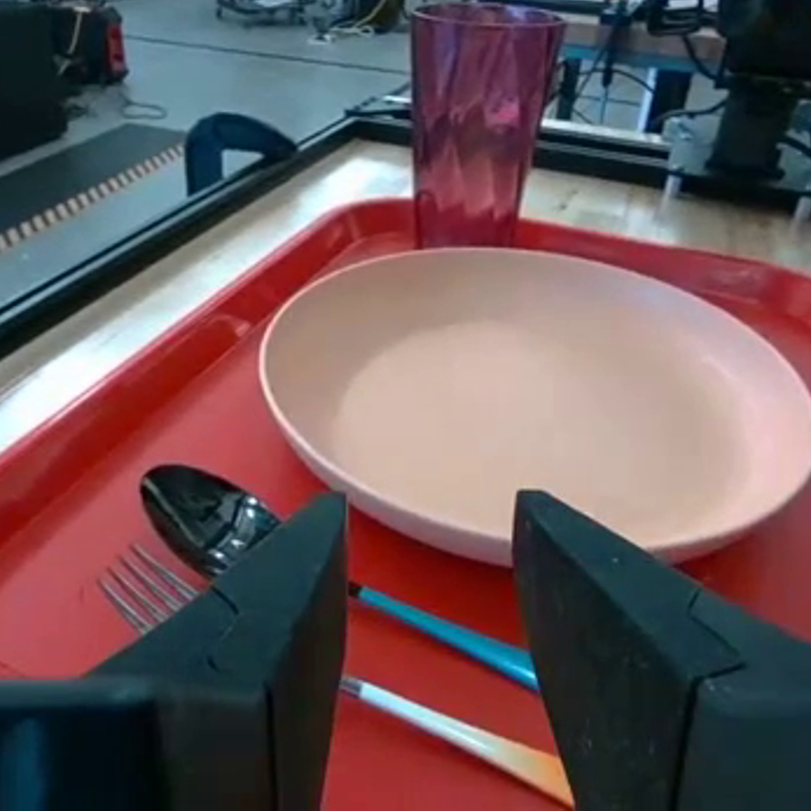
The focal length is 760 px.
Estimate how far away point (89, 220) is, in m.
2.648
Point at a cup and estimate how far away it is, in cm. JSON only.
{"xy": [484, 43], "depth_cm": 40.3}
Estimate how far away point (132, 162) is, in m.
3.187
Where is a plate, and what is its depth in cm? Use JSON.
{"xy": [484, 375], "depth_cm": 39.6}
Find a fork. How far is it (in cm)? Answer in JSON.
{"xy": [146, 590], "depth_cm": 27.7}
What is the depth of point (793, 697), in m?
0.049
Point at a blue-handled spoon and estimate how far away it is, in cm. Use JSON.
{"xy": [213, 520], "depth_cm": 27.8}
